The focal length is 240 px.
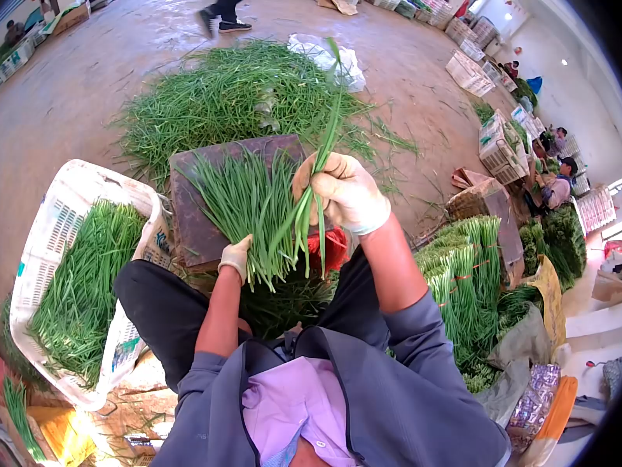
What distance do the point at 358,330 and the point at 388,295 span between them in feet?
0.672

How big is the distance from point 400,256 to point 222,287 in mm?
367

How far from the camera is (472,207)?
109.7 cm

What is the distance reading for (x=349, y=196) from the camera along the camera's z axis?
271 mm

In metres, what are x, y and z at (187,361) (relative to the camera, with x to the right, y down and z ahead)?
(-0.248, 0.266, 0.390)

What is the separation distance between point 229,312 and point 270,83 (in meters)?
0.970

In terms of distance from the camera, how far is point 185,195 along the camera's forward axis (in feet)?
2.022

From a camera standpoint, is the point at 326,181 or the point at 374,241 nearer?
the point at 326,181

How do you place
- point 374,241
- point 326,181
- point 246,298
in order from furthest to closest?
point 246,298, point 374,241, point 326,181

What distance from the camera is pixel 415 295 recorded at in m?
0.348

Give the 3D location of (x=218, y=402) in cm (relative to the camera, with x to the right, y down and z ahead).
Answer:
(-11.3, 21.7, 23.2)

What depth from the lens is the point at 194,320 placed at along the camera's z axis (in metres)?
0.435

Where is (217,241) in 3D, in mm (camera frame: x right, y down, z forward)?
(-249, 21, 602)

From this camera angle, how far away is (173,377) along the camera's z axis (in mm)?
376

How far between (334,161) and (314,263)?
0.660 meters

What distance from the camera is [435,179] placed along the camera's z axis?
1332 mm

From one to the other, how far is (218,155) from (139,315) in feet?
1.702

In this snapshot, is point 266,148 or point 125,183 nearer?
point 125,183

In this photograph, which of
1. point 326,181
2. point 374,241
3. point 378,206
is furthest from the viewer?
point 374,241

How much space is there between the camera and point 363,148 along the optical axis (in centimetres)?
120.1

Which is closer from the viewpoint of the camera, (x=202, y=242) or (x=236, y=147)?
(x=202, y=242)

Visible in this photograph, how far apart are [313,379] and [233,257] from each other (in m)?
0.329

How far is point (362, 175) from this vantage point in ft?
0.918
